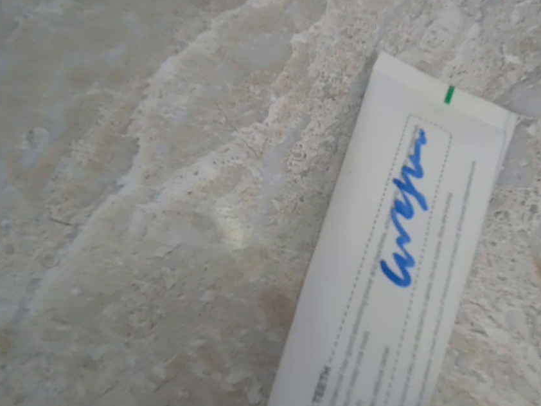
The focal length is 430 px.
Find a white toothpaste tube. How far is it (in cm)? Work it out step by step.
Location: (391, 291)
Edge pixels: (293, 321), (441, 364)
Span in the image = √((441 − 293)² + (364 − 321)²) = 154 px
Physical span ≈ 4.1 cm
Depth = focal length × physical span ÷ span in the image = 430 × 4.1 ÷ 154 = 11.4 cm
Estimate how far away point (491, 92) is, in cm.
14.3
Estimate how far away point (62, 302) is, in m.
0.108
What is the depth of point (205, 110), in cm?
12.7
